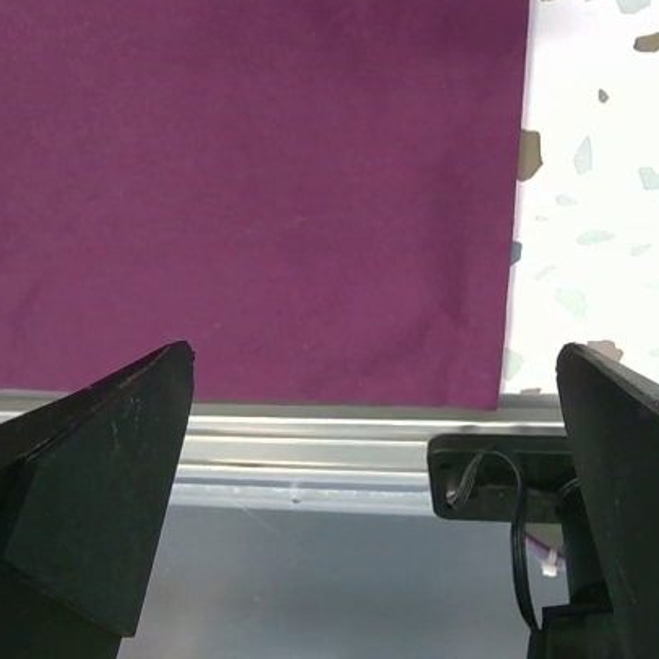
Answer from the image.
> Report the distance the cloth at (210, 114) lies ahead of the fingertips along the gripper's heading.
Estimated 11.0 cm.
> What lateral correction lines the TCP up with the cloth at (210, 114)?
Probably 6.0 cm left.
